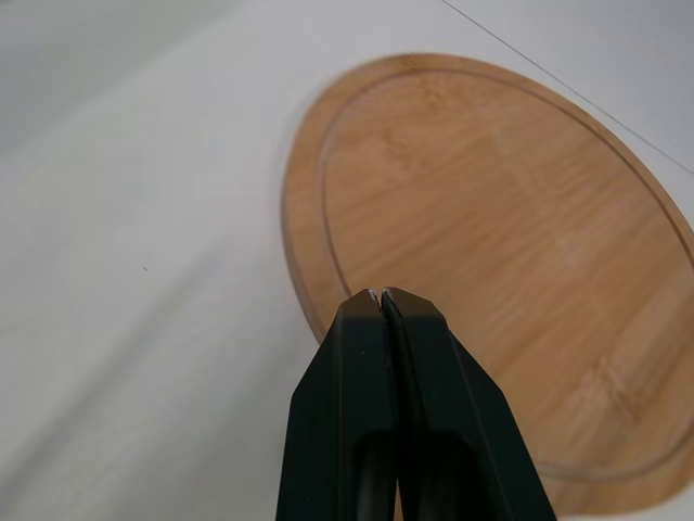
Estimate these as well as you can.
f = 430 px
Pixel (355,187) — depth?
It's roughly 0.154 m from the lens.
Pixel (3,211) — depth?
It's roughly 0.122 m from the lens.
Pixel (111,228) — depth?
It's roughly 0.128 m from the lens.
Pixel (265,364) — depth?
It's roughly 0.124 m from the lens.
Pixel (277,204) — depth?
It's roughly 0.151 m from the lens.
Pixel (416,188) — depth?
It's roughly 0.163 m from the lens.
